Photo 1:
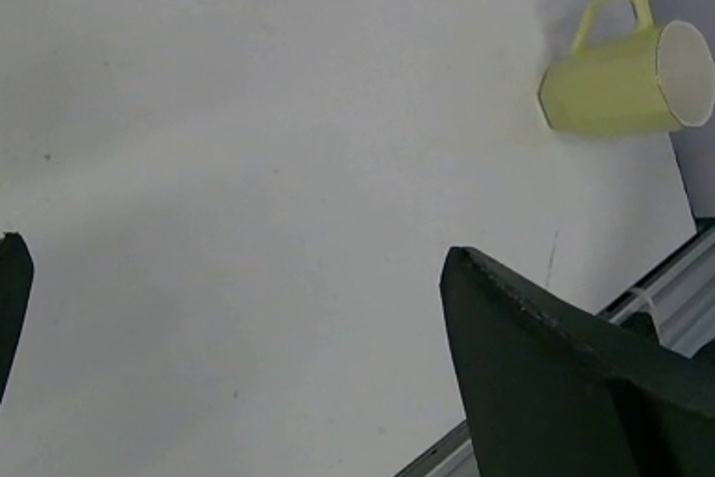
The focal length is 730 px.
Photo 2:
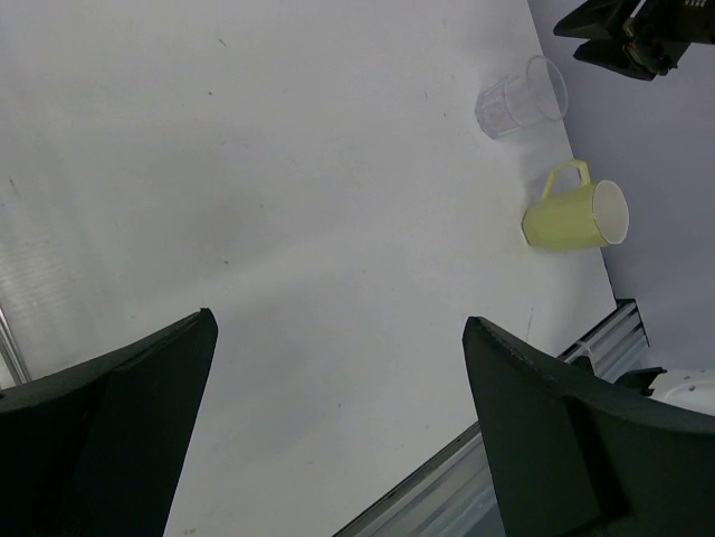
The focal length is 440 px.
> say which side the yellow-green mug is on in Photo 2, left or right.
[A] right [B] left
[A]
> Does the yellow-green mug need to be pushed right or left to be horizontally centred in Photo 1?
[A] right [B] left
[B]
